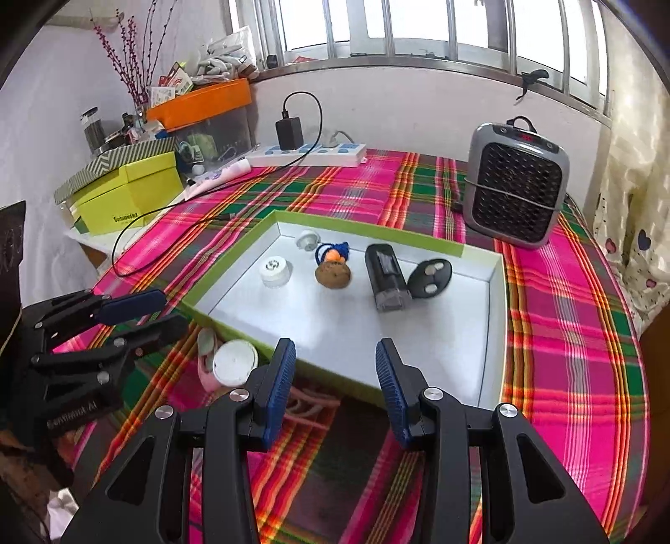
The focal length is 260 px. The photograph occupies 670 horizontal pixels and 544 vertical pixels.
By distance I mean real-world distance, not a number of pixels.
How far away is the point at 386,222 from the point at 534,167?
0.185 m

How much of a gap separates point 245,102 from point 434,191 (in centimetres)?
51.7

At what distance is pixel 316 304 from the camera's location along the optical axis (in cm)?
22.2

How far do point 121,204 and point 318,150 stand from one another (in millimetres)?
411

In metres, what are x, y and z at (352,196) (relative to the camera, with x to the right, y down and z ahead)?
(0.028, -0.121, 0.353)

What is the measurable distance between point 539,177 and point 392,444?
271 millimetres

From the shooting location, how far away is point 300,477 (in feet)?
0.412

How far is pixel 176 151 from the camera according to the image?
532 millimetres

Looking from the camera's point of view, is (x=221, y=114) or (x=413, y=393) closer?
(x=413, y=393)

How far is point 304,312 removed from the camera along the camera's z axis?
218 millimetres

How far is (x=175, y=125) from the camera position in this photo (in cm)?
45.8

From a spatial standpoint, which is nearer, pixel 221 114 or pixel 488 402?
pixel 488 402

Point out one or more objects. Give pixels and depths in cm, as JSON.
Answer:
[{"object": "charger", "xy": [289, 134], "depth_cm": 45.2}, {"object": "walnut", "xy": [332, 274], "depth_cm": 21.4}, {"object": "yellow box", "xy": [125, 196], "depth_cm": 34.7}, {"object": "green-rimmed white tray", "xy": [496, 334], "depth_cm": 15.9}, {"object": "white jar", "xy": [274, 271], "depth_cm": 22.9}, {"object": "white lid", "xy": [235, 362], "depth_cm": 15.6}]

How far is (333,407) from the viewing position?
0.158 meters

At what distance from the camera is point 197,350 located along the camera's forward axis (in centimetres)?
20.0

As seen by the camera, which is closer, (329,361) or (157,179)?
(329,361)

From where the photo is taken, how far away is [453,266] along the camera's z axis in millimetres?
225

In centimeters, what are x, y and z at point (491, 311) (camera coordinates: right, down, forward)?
(13.3, 2.5, 18.6)
